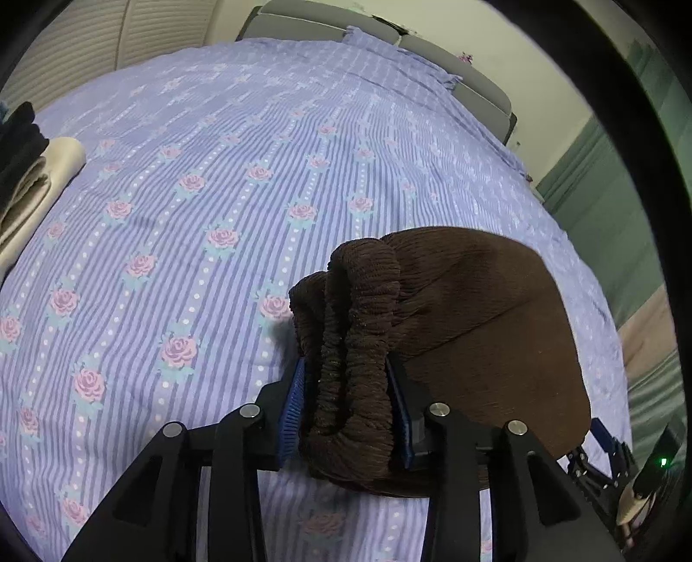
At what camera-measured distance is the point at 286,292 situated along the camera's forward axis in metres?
0.156

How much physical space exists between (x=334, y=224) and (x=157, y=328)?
5.66 inches

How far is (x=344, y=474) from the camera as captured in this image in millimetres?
72

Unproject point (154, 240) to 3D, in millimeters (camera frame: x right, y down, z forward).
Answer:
(-123, -35, 138)

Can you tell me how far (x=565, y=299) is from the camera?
13.56 inches

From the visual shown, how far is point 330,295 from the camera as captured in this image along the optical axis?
0.338 feet

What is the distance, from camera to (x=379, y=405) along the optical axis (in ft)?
0.263

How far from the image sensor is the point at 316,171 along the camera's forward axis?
0.232 metres

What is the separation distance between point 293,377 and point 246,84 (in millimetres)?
474

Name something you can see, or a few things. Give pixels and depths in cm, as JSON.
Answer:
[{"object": "brown ribbed pants", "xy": [475, 311], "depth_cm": 12.1}, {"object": "bunched elastic waistband", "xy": [358, 346], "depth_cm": 9.0}, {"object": "lilac rose-print sheet", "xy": [194, 241], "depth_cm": 14.9}]

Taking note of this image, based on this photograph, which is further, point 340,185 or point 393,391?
point 340,185

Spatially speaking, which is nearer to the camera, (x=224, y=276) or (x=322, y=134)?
(x=224, y=276)

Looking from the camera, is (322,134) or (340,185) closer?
(340,185)

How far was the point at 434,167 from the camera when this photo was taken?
36.4 centimetres

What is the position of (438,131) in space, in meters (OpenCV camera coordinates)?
(0.229, -0.398, 0.537)

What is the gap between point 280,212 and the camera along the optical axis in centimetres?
18.7

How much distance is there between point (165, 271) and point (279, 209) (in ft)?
0.308

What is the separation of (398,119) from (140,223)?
0.508 meters
